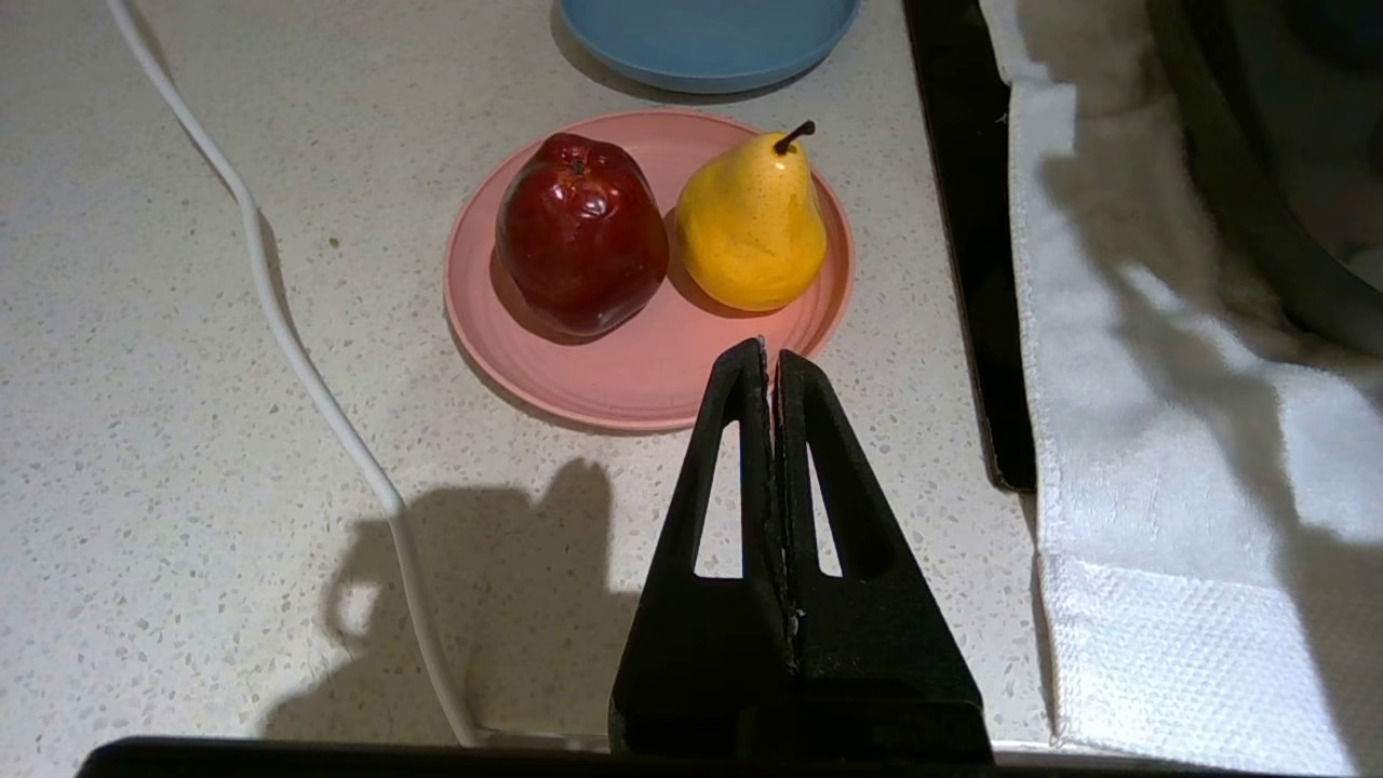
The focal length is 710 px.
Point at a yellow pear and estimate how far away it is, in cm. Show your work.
Pixel: (753, 220)
Endpoints: (729, 150), (771, 310)
Apparent span = √((771 - 729)² + (310 - 150)²) = 165 px
True span ≈ 7.1 cm
Distance = focal length · true span / apparent span = 710 · 7.1 / 165 = 30.6 cm
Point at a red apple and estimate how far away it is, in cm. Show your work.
Pixel: (581, 246)
Endpoints: (511, 183), (656, 291)
Apparent span = √((656 - 511)² + (291 - 183)²) = 181 px
True span ≈ 7.2 cm
Distance = focal length · true span / apparent span = 710 · 7.2 / 181 = 28.2 cm
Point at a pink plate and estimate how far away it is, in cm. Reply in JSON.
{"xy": [648, 377], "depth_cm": 31.7}
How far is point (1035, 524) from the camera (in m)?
0.296
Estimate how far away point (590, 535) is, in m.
0.288
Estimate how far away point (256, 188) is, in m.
0.374
